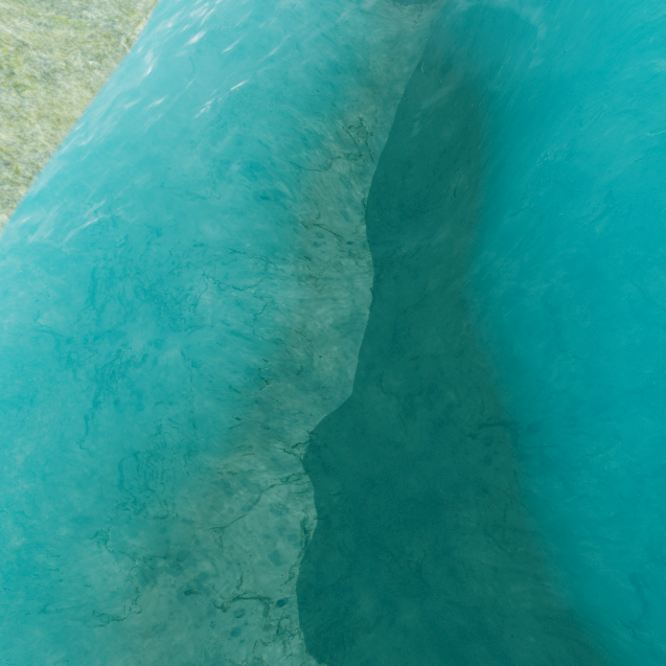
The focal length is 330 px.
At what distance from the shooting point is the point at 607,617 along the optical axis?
4620 millimetres

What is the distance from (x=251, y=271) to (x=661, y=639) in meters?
9.81

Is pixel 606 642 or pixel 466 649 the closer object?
pixel 606 642

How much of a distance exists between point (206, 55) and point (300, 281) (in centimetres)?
779

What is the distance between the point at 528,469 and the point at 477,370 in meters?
2.23

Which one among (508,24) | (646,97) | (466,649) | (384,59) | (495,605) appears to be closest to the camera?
(646,97)

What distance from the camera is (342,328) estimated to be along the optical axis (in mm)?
10312

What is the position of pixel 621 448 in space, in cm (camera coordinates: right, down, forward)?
(362, 144, 419)

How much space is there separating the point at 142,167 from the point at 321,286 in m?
6.23

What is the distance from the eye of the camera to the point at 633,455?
162 inches

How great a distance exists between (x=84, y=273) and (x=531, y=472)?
11660 millimetres

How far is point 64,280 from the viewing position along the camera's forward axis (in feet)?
30.3

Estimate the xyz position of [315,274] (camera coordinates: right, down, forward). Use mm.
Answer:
(-542, -1795, 10256)

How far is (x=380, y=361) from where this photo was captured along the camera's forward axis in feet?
33.0

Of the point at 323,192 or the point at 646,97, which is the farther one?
the point at 323,192

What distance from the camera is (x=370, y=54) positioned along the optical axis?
1212 cm

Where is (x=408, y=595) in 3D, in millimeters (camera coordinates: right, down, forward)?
(2144, 7464, 9523)

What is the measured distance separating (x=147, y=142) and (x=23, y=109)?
3.24 m

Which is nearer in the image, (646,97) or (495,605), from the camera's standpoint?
(646,97)

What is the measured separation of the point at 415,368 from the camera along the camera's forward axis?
30.7 feet

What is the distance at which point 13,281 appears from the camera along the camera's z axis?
8967mm

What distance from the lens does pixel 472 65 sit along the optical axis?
997 centimetres

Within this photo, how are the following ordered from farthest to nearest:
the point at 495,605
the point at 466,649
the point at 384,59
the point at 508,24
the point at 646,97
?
the point at 384,59 → the point at 466,649 → the point at 508,24 → the point at 495,605 → the point at 646,97
